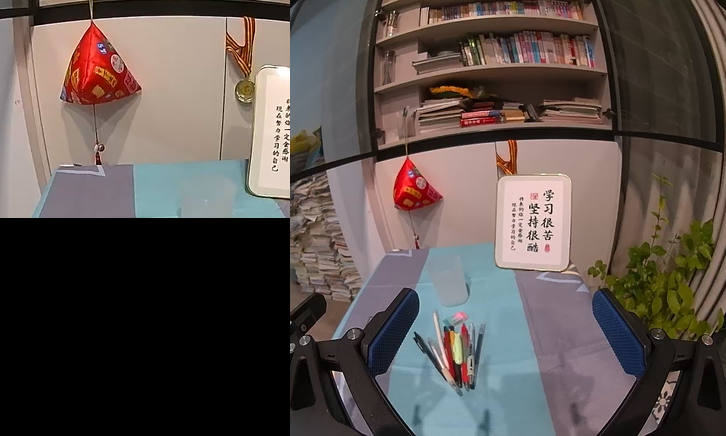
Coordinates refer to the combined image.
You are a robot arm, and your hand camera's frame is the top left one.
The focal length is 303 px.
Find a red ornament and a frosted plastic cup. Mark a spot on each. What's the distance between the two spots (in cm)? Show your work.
Red ornament: at (98, 73), depth ≈ 63.9 cm
Frosted plastic cup: at (205, 214), depth ≈ 38.6 cm
Offset in the image plane ≈ 31.2 cm
Depth offset = 63.9 - 38.6 = 25.3 cm
Straight-line distance = √(offset in the image plane² + depth offset²) = √(31.2² + 25.3²) = 40.2 cm
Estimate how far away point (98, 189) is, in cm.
56.6
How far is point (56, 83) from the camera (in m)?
0.781
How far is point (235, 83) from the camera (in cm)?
79.2
